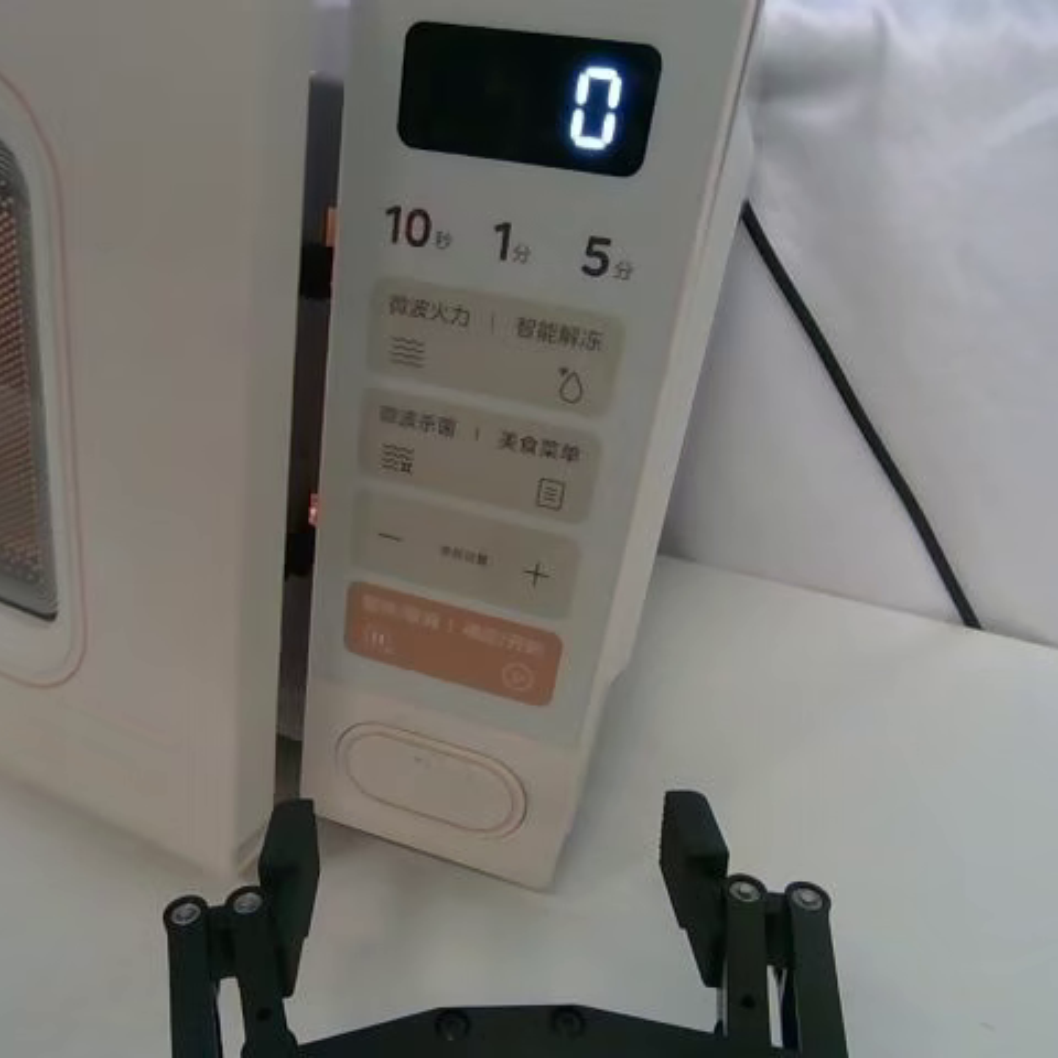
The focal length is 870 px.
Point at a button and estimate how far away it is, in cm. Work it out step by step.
Pixel: (428, 779)
Edges: (337, 750), (526, 809)
Size in pixels = √((526 - 337)² + (809 - 750)²) = 198 px
True size ≈ 5.7 cm
Depth = focal length · true size / size in pixels = 870 · 5.7 / 198 = 25.0 cm
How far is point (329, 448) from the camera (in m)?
0.217
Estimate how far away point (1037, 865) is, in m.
0.307
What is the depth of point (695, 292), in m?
0.184
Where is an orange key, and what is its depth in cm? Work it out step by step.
Pixel: (452, 646)
Edges: (346, 614), (556, 672)
Size in pixels = √((556 - 346)² + (672 - 614)²) = 218 px
True size ≈ 5.8 cm
Depth = focal length · true size / size in pixels = 870 · 5.8 / 218 = 23.1 cm
